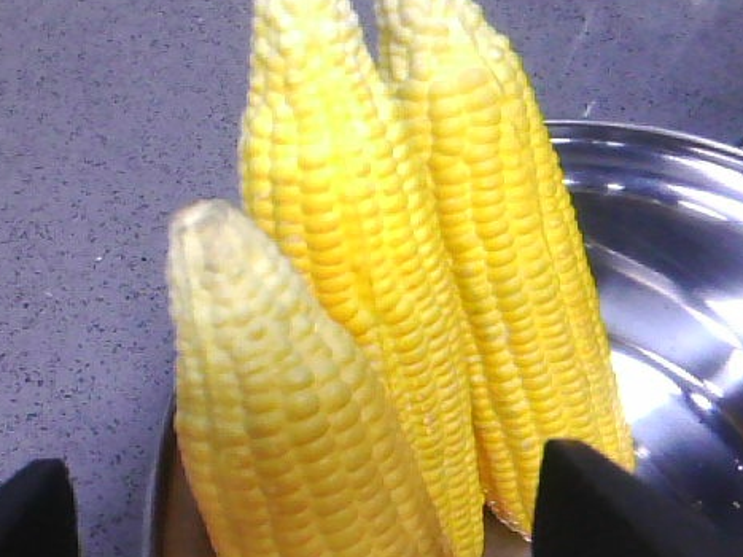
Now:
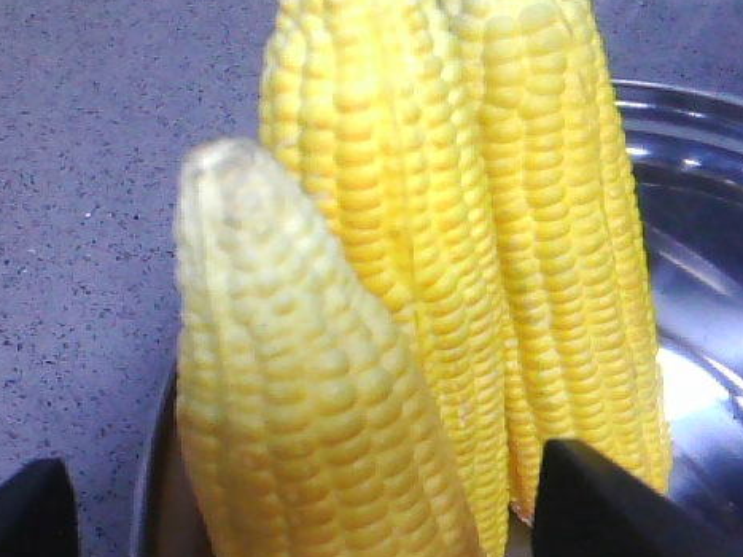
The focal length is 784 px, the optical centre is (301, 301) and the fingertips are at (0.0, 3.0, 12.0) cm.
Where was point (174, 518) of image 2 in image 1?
[178, 526]
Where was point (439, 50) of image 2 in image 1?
[383, 115]
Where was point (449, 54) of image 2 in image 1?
[392, 118]
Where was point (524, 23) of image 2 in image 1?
[461, 84]
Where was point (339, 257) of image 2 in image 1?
[304, 290]
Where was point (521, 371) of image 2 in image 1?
[485, 383]
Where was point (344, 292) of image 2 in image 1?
[307, 319]
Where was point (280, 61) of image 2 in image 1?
[252, 130]
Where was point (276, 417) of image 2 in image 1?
[254, 423]
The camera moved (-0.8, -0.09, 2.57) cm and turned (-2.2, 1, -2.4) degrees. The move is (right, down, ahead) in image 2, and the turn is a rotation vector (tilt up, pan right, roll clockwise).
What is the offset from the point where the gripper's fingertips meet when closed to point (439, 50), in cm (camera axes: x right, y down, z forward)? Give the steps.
Same point in image 1: (383, 115)
Lens distortion: small
With the camera's turn undone = (383, 115) rotated by (2.2, -1, 2.4) degrees = (378, 87)
Parallax in x = 378 - 439 = -61 px
Pixels from centre = 378 - 301 = 77 px
Depth = (focal length * move right - pixels from centre * move ahead) / parallax = (784 * (-0.8) - 77 * 2.57) / (-61) = (-627.2 - 197.89) / (-61) = -825.09 / (-61) = 13.5 cm
Right of the camera = (x - centre x) * depth / focal length = (439 - 301) * 13.5 / 784 = 2.4 cm
Down from the camera = (y - centre y) * depth / focal length = (50 - 301) * 13.5 / 784 = -4.3 cm
Offset = (right, down, depth) - fingertips = (2.4, -4.3, 13.5) - (0.0, 3.0, 12.0) = (2.4, -7.3, 1.5) cm
Between the fingers? no
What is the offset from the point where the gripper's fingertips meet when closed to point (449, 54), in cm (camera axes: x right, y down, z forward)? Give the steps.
Same point in image 1: (392, 118)
Lens distortion: small
With the camera's turn undone = (392, 118) rotated by (2.2, -1, 2.4) degrees = (387, 90)
Parallax in x = 387 - 449 = -62 px
Pixels from centre = 387 - 301 = 86 px
Depth = (focal length * move right - pixels from centre * move ahead) / parallax = (784 * (-0.8) - 86 * 2.57) / (-62) = (-627.2 - 221.02) / (-62) = -848.22 / (-62) = 13.7 cm
Right of the camera = (x - centre x) * depth / focal length = (449 - 301) * 13.7 / 784 = 2.6 cm
Down from the camera = (y - centre y) * depth / focal length = (54 - 301) * 13.7 / 784 = -4.3 cm
Offset = (right, down, depth) - fingertips = (2.6, -4.3, 13.7) - (0.0, 3.0, 12.0) = (2.6, -7.3, 1.7) cm
Between the fingers? no
